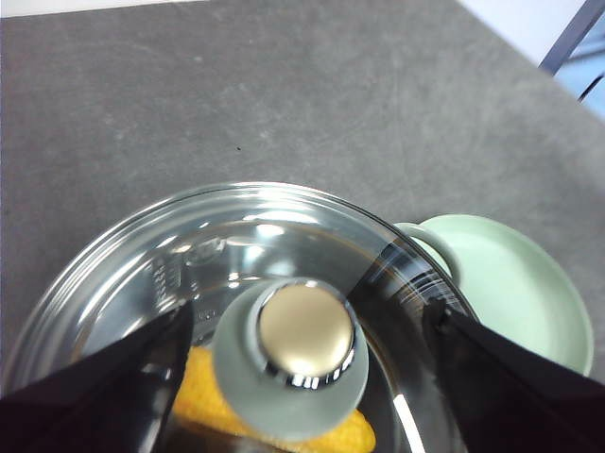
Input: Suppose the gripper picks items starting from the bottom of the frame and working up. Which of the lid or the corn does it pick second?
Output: The lid.
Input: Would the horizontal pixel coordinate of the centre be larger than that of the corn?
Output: Yes.
